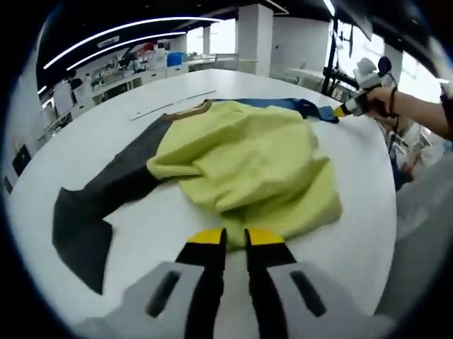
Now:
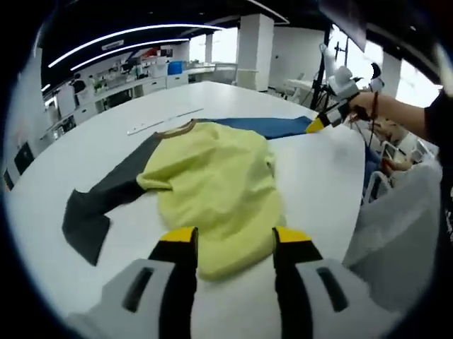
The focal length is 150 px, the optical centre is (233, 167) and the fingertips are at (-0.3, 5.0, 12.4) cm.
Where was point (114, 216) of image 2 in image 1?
[118, 220]
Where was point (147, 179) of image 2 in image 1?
[161, 165]
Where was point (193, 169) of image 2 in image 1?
[223, 145]
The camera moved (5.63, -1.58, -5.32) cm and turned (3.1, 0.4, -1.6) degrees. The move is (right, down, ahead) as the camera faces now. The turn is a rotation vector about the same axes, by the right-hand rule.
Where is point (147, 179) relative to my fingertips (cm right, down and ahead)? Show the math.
In image 1: (161, 165)
Lens distortion: too large to triangulate
Depth by eye ≈ 22.4 cm
Right of the camera ≈ -14.5 cm
Down from the camera ≈ 2.1 cm
Offset = (right, down, depth) - fingertips = (-14.5, 2.1, 22.4) - (-0.3, 5.0, 12.4) = (-14.2, -2.9, 10.0) cm
Between the fingers? no
